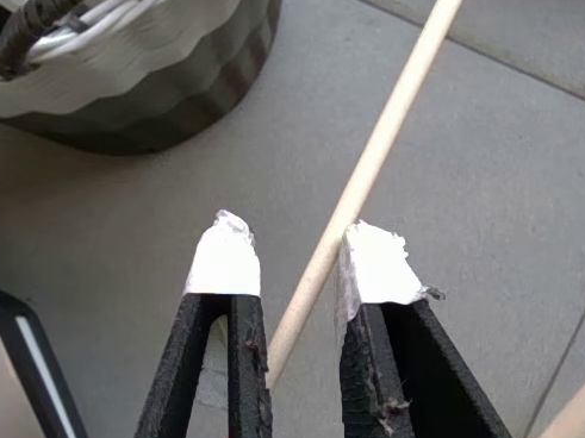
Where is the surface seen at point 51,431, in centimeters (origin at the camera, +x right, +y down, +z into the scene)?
(-14.6, 12.9, 45.4)

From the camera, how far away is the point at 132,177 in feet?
2.305

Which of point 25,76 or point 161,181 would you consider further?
point 161,181

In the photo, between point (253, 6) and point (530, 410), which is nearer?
point (253, 6)

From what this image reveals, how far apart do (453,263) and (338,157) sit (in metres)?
0.137

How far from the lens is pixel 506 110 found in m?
0.703

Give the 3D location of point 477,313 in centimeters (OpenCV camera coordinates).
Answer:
(16.1, 8.5, 69.3)

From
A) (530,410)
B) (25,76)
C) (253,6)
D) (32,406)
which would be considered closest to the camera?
(25,76)

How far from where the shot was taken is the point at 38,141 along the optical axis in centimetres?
70.5

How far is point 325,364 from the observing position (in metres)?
0.684

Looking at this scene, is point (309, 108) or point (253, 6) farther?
point (309, 108)

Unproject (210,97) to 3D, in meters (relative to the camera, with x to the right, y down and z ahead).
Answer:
(-0.065, -0.094, 0.612)

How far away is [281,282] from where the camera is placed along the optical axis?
0.690 metres

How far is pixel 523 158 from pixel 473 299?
0.130 m

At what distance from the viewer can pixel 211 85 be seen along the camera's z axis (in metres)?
0.590

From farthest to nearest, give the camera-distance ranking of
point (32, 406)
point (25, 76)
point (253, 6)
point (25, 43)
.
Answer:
point (253, 6) > point (32, 406) > point (25, 76) > point (25, 43)

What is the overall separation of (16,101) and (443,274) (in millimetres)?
413

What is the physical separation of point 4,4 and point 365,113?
39.5 centimetres

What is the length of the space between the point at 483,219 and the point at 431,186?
5.3 centimetres

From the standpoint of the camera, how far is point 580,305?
2.267 ft

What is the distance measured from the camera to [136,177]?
0.703m

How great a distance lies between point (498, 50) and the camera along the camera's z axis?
2.321ft

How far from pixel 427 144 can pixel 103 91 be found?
0.347 m
